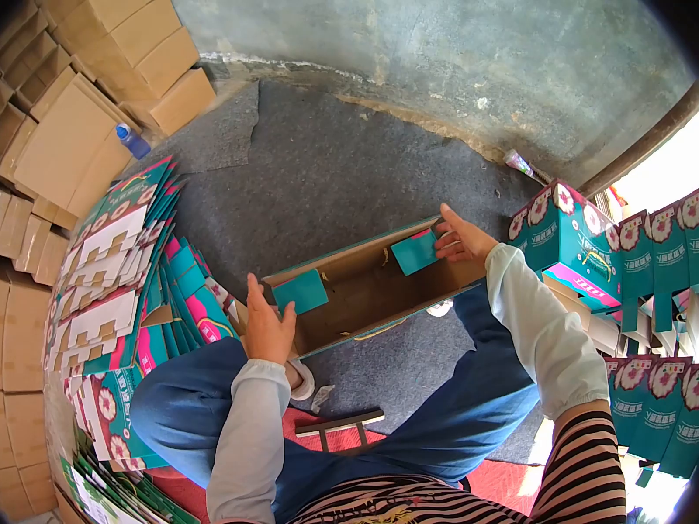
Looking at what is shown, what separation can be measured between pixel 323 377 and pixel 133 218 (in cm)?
66.9

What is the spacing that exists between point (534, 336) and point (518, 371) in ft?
0.200

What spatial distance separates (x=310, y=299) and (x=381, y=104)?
0.801 meters

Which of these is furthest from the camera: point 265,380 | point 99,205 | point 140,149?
point 140,149

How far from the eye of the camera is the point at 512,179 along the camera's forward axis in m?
0.814

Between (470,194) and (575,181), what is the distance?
45.4 cm

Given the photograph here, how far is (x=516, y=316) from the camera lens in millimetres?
311

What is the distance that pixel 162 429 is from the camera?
8.79 inches

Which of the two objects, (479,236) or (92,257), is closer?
(479,236)

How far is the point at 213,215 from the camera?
77.3 centimetres

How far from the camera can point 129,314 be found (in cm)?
41.0

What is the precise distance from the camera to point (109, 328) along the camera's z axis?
1.302 feet

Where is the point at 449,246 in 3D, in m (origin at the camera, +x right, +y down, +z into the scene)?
(0.189, -0.031, 0.486)

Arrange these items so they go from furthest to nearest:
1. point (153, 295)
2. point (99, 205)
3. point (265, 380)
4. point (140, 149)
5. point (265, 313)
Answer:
point (140, 149)
point (99, 205)
point (153, 295)
point (265, 313)
point (265, 380)

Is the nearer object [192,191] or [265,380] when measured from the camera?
[265,380]

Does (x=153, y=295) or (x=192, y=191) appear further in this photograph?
(x=192, y=191)

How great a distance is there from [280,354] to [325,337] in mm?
336

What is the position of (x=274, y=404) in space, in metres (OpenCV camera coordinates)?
(-0.101, 0.194, 0.320)

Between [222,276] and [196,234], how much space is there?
17.9cm

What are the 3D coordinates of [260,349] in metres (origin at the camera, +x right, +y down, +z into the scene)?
(-0.126, 0.123, 0.351)

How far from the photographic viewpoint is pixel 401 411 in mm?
645

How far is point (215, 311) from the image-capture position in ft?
2.066

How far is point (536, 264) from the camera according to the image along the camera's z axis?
1.900 ft
